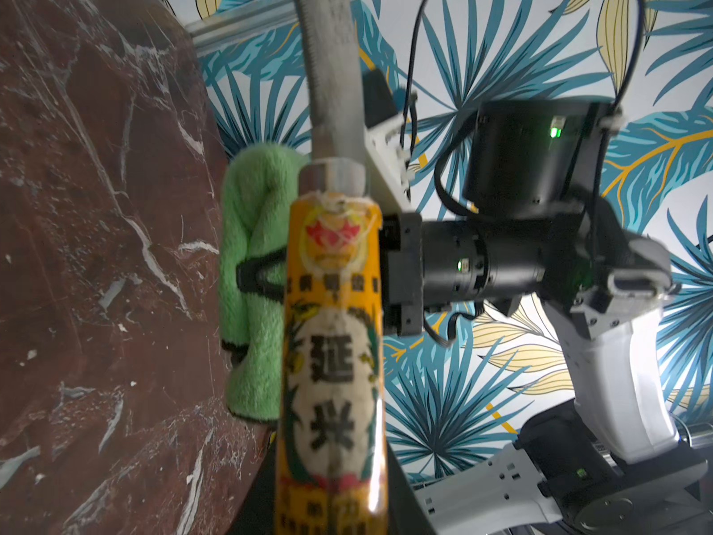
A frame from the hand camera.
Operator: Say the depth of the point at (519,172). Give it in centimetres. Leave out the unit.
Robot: 18.5
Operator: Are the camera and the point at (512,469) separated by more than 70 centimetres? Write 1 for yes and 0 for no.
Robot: 0
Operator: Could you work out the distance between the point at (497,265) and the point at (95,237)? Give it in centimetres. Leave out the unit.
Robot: 28.8
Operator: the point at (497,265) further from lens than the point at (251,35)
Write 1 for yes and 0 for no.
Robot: 0
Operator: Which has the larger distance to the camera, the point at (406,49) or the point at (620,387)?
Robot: point at (406,49)
